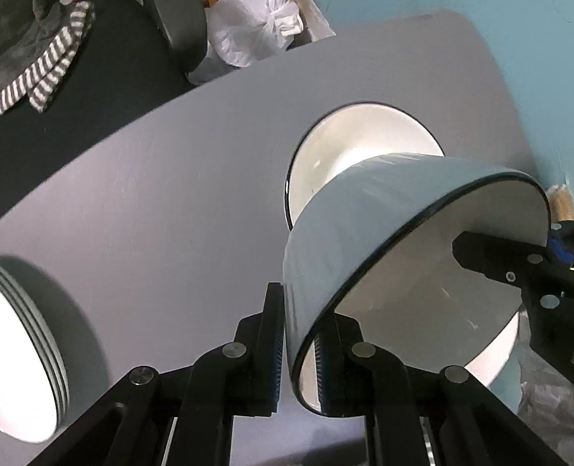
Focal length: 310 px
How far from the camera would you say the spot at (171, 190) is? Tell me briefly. 7.9 inches.
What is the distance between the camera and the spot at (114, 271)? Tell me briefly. 7.8 inches from the camera.
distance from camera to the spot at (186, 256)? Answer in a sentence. That's 8.1 inches.
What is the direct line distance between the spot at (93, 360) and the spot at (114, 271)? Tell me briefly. Looks like 3.4 inches.
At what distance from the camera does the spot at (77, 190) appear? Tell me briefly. Approximately 7.4 inches.
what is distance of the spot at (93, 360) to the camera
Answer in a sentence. The spot at (93, 360) sits about 7.9 inches away.
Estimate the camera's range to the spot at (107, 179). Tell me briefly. Estimated at 7.5 inches.
